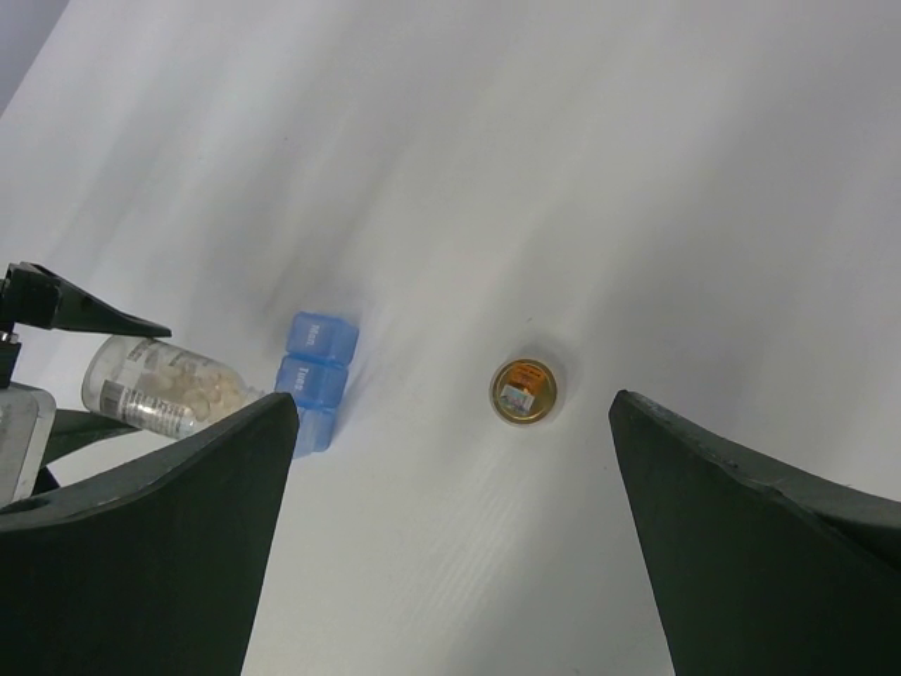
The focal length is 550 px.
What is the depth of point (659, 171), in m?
0.305
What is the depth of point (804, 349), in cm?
25.8
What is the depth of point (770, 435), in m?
0.256
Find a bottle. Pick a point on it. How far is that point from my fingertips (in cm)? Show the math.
Where the fingertips would meet: at (452, 403), depth ≈ 14.9 cm
Bottle: at (148, 383), depth ≈ 30.1 cm
Ahead = object depth - fingertip depth = 30.1 - 14.9 = 15.2 cm
Right of the fingertips ≈ -16.8 cm
Down from the fingertips ≈ 0.6 cm
Straight-line distance = √(ahead² + right² + down²) = √(15.2² + (-16.8)² + 0.6²) = 22.7 cm
